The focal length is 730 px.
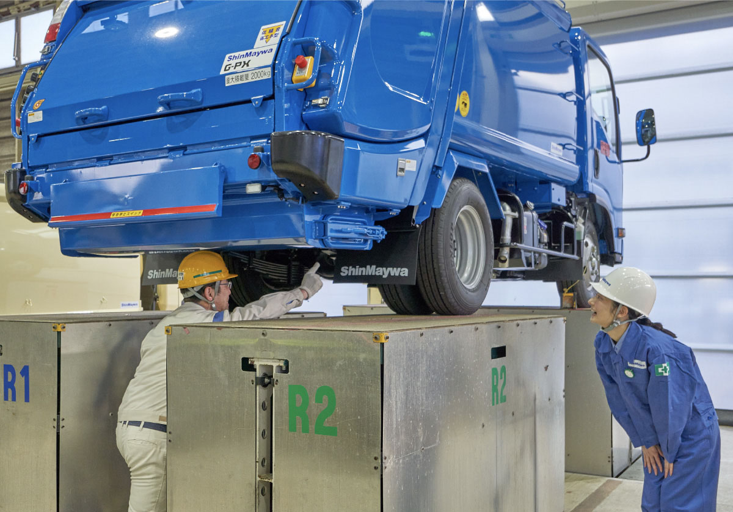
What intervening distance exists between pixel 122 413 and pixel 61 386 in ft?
1.36

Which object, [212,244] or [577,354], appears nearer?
[212,244]

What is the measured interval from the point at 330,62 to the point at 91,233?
1.69 metres

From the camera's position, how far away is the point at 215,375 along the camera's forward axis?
3027 mm

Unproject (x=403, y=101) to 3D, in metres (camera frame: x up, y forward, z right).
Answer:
(0.75, 3.51, 0.18)

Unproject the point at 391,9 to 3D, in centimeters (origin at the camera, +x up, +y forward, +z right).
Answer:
(118, 347, 12)

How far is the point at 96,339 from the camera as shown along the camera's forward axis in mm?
4012

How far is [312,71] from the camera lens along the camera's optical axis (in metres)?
3.09

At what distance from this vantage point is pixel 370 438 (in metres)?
2.62

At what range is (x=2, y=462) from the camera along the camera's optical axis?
4.03 meters

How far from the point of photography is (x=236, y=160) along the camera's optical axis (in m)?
3.24

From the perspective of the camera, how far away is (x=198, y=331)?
3.10m

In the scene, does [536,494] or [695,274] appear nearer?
[536,494]

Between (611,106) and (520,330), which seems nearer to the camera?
(520,330)

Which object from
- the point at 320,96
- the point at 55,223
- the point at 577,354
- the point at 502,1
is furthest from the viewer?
the point at 577,354

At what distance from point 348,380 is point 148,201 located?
54.6 inches

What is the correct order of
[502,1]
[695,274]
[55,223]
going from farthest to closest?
[695,274] → [502,1] → [55,223]

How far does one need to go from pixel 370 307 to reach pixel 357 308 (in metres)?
0.15

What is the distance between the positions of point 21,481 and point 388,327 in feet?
7.85

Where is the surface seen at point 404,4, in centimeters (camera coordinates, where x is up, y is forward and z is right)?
(123, 354, 18)

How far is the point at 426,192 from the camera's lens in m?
3.87

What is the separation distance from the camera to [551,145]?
5.26 m

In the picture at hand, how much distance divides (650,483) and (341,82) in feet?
8.71
